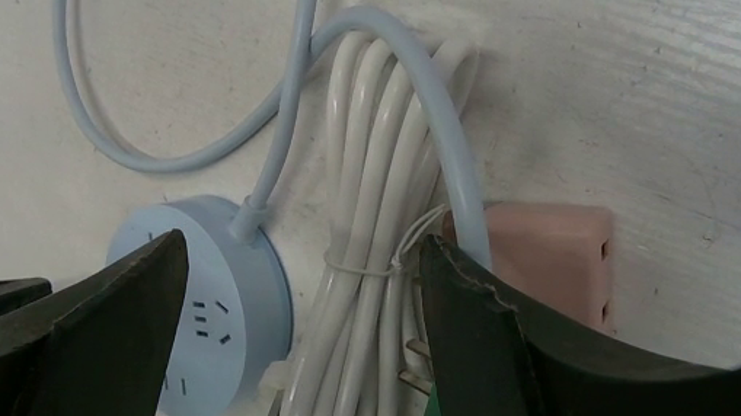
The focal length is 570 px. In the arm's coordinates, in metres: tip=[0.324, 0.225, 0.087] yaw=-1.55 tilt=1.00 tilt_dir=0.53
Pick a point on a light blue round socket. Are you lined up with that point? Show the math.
Light blue round socket: pixel (236, 319)
Going straight down, the gripper lands at: (386, 228)
Offset right in the image ≈ -0.071 m
Offset up in the image ≈ -0.044 m
Image right, in the arm's axes = (cos(yaw), sin(yaw)) = (cos(-1.55), sin(-1.55)) = (0.021, -1.000)
Image up, in the arm's axes = (-sin(yaw), cos(yaw)) = (1.000, 0.021)
Move = offset right × image right + offset up × image up = -0.071 × (0.021, -1.000) + (-0.044) × (1.000, 0.021) = (-0.045, 0.070) m
New position = tip + move = (0.324, 0.225) + (-0.045, 0.070) = (0.279, 0.295) m
Length of the move = √((-0.045)² + 0.070²) = 0.083 m
Lined up (within 0.02 m)? 0.083 ≥ 0.02, so no
